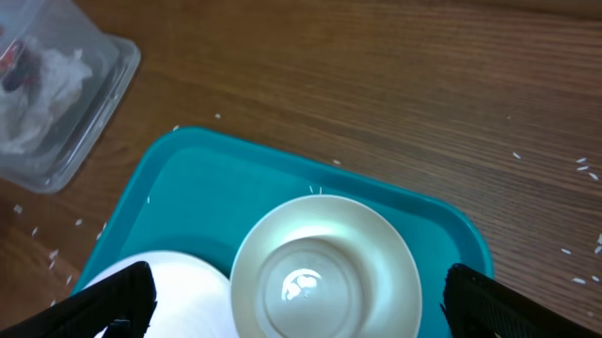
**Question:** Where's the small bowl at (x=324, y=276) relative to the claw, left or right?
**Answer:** right

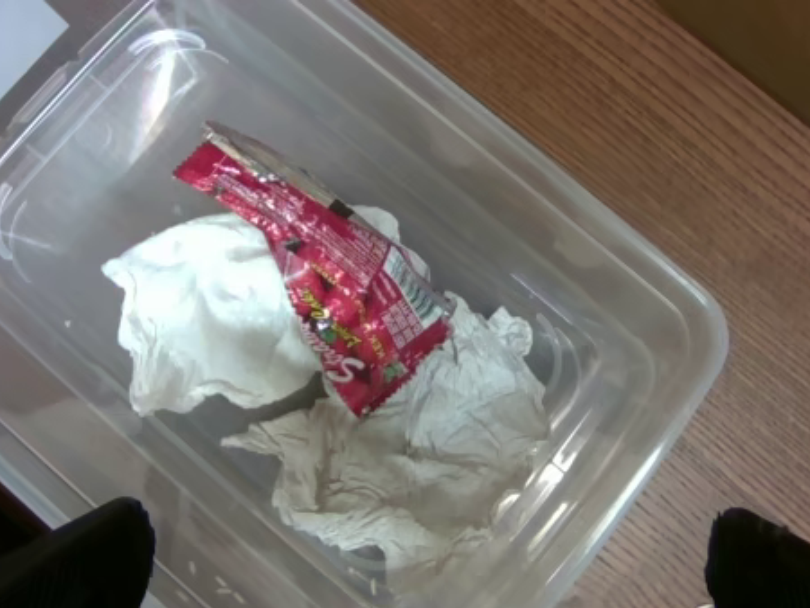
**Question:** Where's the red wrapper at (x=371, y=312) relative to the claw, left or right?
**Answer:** left

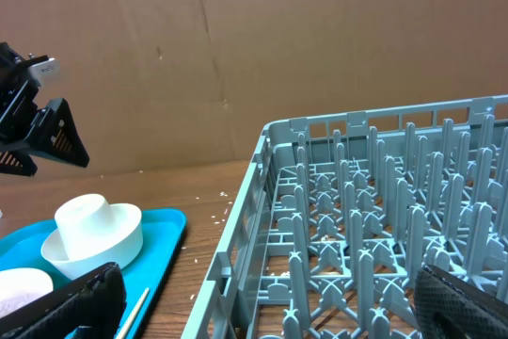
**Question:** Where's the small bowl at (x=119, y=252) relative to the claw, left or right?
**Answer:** left

